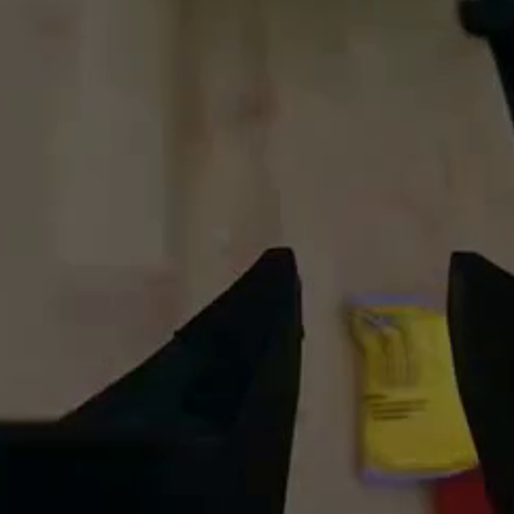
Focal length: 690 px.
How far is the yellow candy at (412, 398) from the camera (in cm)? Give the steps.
Physical size ≈ 6.6 cm
Edges: (404, 304), (419, 478)
Apparent size = √((419 − 404)² + (478 − 304)²) = 175 px
Depth = focal length × physical size ÷ apparent size = 690 × 6.6 ÷ 175 = 26.0 cm
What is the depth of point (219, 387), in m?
0.07
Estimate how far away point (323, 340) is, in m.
0.28
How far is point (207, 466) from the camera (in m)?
0.05
